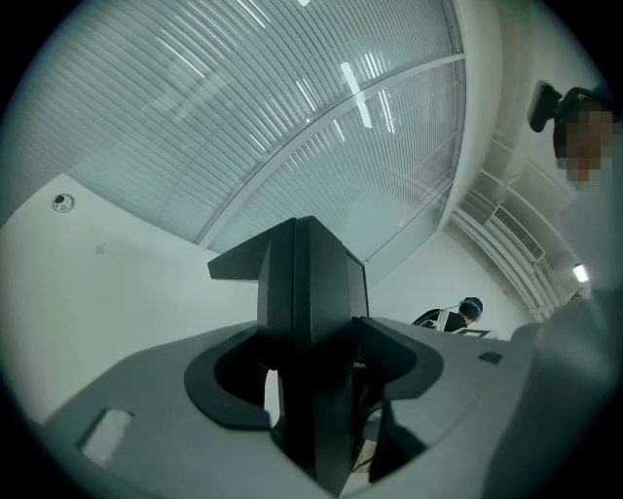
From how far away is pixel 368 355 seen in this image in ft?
0.304

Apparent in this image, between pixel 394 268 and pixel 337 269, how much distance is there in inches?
93.73

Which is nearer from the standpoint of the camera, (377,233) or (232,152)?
(232,152)

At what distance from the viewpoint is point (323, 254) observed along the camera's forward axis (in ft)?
0.333

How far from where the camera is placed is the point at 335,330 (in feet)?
0.309

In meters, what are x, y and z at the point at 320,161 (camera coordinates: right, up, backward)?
(0.030, 0.310, -0.475)

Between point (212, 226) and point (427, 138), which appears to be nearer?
point (212, 226)

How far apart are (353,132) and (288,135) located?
24.5 centimetres

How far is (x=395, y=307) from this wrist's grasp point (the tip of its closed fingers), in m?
2.302

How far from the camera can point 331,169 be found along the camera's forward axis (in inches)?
20.29

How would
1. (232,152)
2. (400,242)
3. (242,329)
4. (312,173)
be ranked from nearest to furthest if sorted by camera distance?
1. (242,329)
2. (232,152)
3. (312,173)
4. (400,242)

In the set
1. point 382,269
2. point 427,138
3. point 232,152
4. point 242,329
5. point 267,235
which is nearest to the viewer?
point 242,329

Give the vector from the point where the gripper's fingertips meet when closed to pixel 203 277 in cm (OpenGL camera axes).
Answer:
(-34.0, -3.4, -27.7)

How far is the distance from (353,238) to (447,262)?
209.8 cm

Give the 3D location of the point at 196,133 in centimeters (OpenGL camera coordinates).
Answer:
(-29.0, 28.9, -25.1)

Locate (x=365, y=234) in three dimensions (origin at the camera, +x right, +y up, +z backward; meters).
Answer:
(0.366, 0.099, -0.975)

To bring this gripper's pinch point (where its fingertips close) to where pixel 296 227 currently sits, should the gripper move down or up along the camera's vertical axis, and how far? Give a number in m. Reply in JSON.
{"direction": "up", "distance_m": 0.068}

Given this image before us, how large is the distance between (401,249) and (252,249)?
1.863m

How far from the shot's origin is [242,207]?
467 mm

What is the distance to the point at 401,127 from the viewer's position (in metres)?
0.483

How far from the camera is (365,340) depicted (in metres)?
0.096

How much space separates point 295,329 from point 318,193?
56.4cm

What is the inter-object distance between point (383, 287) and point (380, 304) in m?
0.254

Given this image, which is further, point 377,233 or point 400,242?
point 400,242

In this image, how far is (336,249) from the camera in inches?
4.43

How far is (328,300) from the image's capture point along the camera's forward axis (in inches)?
3.78

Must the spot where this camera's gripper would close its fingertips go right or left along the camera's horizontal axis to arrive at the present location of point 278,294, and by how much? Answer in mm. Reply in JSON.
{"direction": "left", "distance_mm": 29}
